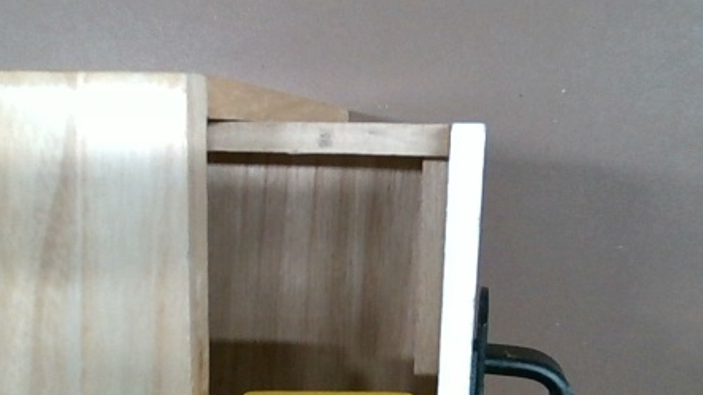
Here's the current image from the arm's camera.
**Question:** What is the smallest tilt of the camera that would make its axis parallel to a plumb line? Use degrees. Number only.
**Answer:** 12

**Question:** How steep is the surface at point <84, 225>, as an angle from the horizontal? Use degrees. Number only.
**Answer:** 3

